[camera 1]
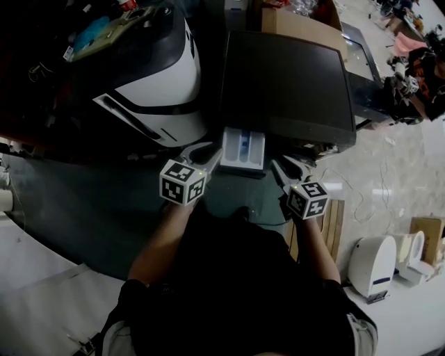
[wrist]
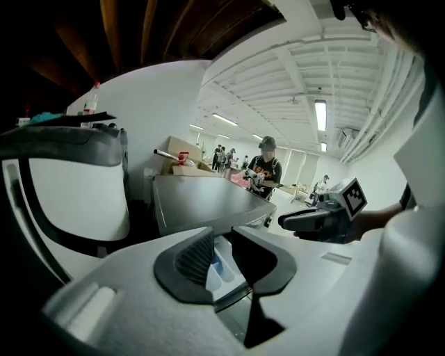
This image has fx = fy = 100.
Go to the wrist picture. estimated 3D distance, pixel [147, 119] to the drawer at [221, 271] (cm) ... 168.8
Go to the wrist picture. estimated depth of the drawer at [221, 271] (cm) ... 22.3
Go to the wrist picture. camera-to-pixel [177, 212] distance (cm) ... 32.8
